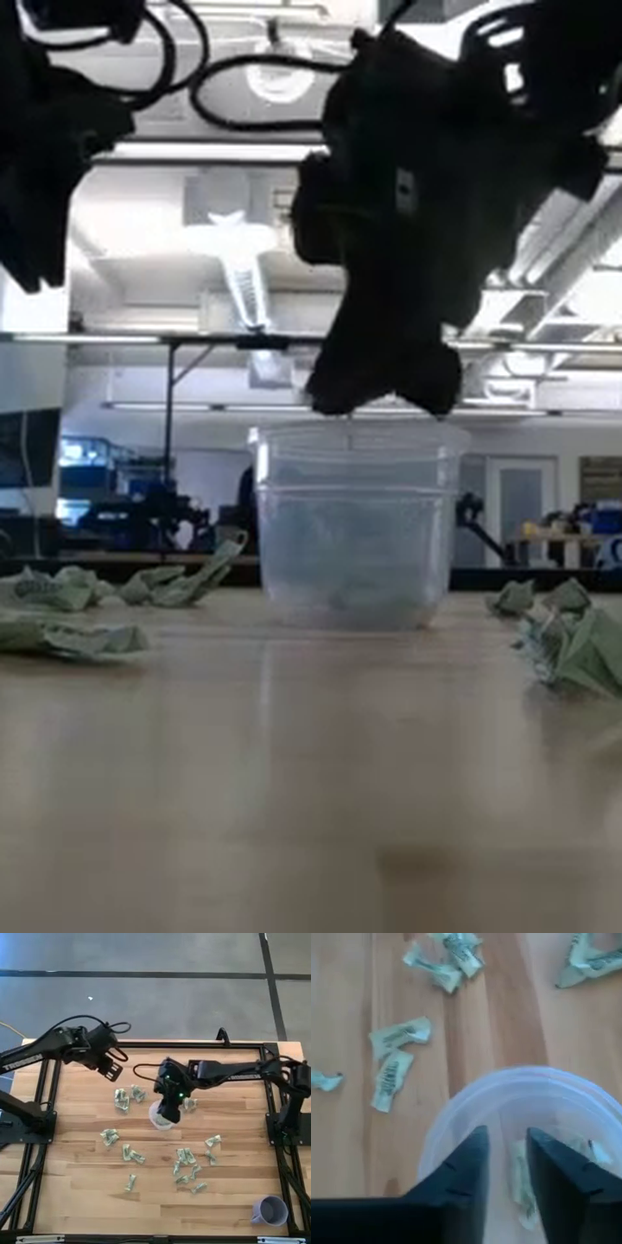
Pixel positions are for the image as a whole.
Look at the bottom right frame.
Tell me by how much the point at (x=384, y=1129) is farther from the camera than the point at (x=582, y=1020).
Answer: 2.5 in.
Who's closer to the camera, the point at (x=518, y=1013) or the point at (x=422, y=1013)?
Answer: The point at (x=518, y=1013).
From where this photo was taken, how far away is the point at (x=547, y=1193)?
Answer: 3.2 in.
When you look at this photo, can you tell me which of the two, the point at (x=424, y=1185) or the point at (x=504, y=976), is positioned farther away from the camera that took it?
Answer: The point at (x=504, y=976).
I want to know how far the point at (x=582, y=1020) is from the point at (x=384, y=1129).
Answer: 7.8 in.
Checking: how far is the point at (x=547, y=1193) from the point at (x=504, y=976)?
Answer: 8.2 in.
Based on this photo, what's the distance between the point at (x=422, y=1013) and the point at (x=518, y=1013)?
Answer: 3.9 in.
